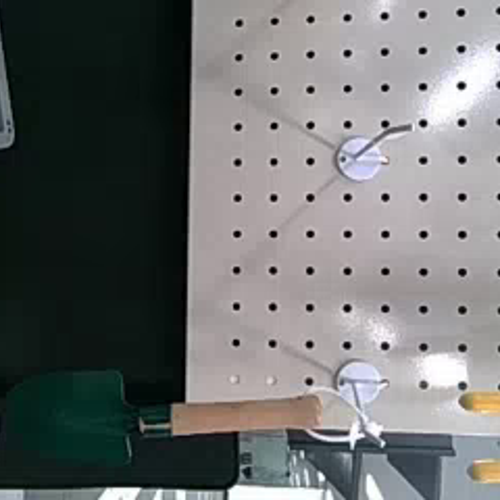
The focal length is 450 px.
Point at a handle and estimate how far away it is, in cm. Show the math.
Position in the image: (278, 413)
Opposite edges: (171, 419), (320, 411)
Span in the image = √((320 − 171)² + (419 − 411)²) = 149 px
Real span ≈ 8.8 cm
Depth = focal length × real span / span in the image = 450 × 8.8 / 149 = 26.6 cm
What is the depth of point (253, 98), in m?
0.364
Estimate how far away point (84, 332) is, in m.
0.394
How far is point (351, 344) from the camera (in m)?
0.350
